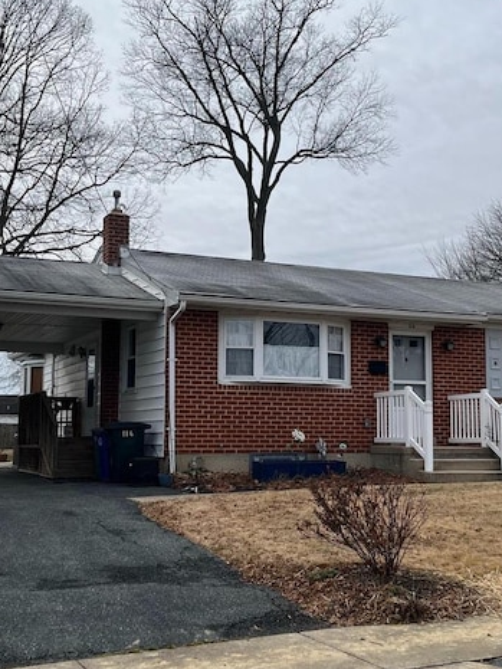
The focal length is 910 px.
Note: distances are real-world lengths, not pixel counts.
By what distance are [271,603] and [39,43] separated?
84.5 ft

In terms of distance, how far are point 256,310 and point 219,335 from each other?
0.76 m

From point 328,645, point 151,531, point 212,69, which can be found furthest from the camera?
point 212,69

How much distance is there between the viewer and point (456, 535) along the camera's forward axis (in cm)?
957

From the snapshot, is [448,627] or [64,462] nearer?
[448,627]

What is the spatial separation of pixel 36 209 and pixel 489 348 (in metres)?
16.4

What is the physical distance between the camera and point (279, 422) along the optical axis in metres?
15.4

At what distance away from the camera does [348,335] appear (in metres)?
16.3

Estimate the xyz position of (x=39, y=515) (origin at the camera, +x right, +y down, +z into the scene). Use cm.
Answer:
(-253, 217, 1086)

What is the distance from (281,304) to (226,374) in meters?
1.49

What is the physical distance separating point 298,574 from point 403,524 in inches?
40.9

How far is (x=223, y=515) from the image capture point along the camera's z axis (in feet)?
35.3

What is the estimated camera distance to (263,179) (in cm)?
3436

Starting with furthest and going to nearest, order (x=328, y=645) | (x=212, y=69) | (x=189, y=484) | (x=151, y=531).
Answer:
(x=212, y=69) > (x=189, y=484) > (x=151, y=531) > (x=328, y=645)

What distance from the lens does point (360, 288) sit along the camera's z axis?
1849 centimetres

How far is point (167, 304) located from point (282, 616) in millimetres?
8530

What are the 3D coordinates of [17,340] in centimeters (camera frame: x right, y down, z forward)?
(-507, 13, 1983)

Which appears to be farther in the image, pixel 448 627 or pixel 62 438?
pixel 62 438

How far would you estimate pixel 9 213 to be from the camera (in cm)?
2821

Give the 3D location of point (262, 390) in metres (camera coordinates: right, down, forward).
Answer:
(0.20, 0.95, 15.31)

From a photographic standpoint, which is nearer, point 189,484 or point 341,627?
point 341,627

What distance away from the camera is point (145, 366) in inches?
621

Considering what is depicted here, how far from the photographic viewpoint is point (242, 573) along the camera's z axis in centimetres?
819
